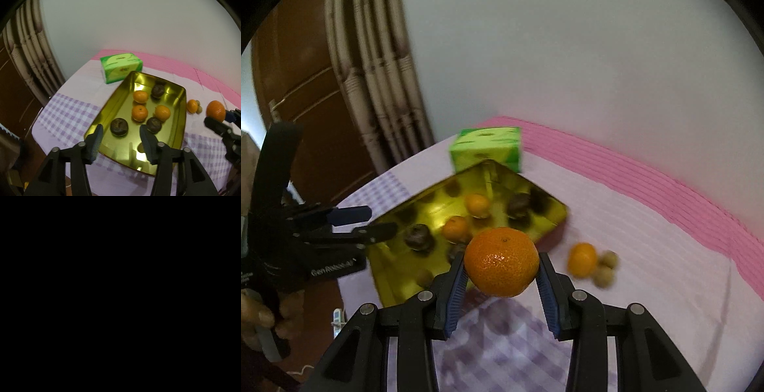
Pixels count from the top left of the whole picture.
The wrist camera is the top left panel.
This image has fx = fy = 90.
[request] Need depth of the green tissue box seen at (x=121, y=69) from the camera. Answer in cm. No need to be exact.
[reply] 28 cm
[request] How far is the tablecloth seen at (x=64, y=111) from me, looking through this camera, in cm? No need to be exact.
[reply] 25 cm
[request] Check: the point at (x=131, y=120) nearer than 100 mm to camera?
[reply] no
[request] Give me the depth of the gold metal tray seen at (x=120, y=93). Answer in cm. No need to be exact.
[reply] 25 cm
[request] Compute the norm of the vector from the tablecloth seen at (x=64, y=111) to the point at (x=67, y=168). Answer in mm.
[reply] 166 mm
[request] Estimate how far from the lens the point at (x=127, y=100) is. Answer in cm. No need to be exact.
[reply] 26 cm
